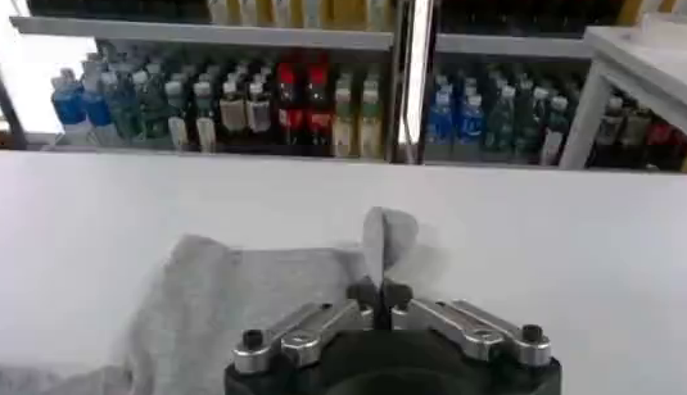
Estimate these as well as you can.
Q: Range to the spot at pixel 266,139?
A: 1122 millimetres
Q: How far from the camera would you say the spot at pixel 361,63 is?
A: 1072 millimetres
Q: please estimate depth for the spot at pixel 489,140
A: 1063 millimetres
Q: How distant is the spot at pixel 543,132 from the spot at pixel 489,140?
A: 129 millimetres
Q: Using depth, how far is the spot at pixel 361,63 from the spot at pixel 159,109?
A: 525 millimetres
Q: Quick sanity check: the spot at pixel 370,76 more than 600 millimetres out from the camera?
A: yep
